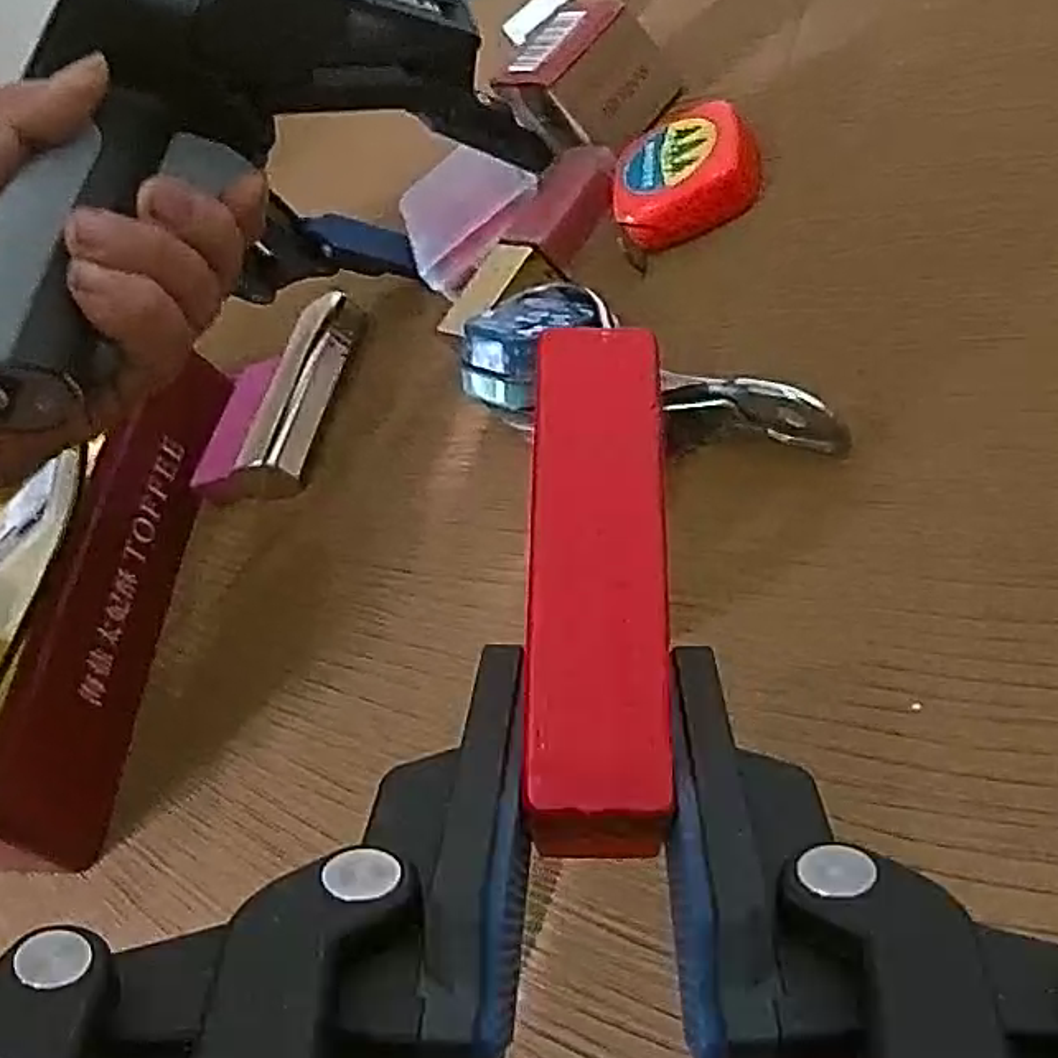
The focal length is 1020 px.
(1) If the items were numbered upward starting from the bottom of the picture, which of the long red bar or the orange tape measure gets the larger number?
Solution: The orange tape measure.
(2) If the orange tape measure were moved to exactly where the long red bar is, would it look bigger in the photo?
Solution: Yes.
